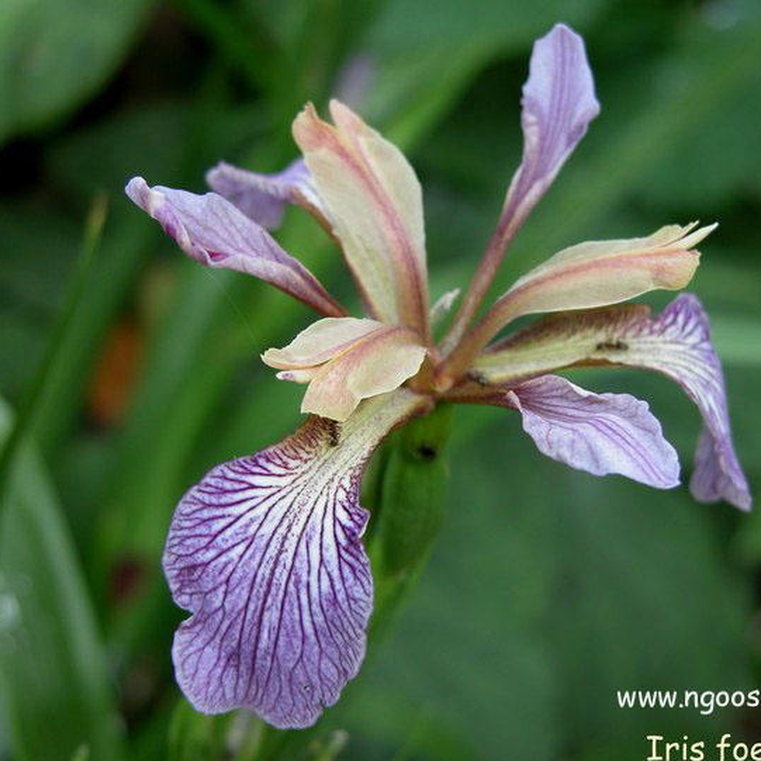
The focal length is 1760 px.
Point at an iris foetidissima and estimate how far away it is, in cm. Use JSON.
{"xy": [397, 374], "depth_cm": 16.9}
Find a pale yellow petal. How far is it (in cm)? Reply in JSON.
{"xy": [595, 277], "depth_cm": 18.4}
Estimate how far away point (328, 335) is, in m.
0.172
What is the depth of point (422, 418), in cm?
17.6
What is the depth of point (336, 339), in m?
0.171
